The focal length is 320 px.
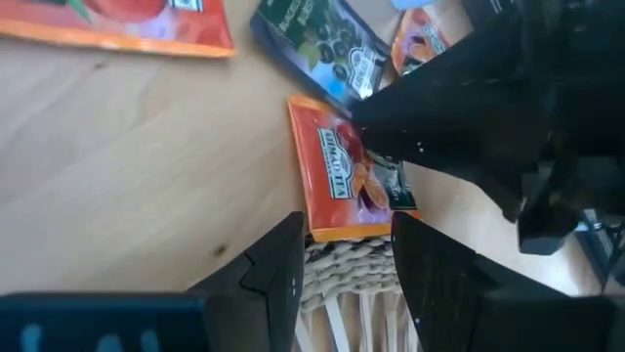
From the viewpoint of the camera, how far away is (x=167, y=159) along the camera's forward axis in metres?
0.093

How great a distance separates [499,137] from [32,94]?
0.507 ft

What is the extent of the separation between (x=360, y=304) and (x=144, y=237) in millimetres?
84

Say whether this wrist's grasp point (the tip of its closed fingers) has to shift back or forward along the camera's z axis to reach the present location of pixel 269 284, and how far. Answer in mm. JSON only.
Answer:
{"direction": "back", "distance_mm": 44}

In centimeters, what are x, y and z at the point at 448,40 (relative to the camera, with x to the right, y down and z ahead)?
(10.6, -10.7, 24.6)

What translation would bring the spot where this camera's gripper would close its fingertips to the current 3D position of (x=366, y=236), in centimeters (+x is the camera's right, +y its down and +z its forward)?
(1.2, 0.7, 2.6)

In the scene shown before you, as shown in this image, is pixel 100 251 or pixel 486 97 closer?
pixel 100 251

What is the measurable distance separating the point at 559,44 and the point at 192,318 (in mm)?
125

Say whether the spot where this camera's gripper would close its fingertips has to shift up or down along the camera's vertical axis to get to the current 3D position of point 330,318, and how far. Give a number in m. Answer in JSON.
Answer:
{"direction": "down", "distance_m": 0.033}

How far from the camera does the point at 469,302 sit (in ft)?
0.201

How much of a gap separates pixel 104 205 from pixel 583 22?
150mm

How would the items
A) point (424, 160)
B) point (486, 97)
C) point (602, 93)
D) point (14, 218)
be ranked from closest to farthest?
point (14, 218) → point (602, 93) → point (486, 97) → point (424, 160)

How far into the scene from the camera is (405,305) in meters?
0.139

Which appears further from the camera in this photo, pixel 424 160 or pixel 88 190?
pixel 424 160

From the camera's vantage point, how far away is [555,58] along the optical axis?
3.86 inches

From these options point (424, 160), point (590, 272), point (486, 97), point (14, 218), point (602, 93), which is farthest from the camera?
point (590, 272)

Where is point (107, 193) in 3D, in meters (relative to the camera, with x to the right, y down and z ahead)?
(-0.053, 0.004, 0.081)

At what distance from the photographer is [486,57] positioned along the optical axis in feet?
0.421

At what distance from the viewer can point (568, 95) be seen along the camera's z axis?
0.096 m

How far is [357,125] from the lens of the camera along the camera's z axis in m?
0.154

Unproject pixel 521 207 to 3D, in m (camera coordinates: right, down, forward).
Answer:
(0.102, 0.015, 0.153)

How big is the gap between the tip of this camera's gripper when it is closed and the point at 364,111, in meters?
0.065

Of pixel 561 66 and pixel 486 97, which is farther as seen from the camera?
pixel 486 97

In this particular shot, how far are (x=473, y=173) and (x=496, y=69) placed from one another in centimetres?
5.1

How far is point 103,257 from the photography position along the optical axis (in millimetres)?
78

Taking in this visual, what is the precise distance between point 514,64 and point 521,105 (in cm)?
2.3

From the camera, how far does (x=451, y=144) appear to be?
0.149m
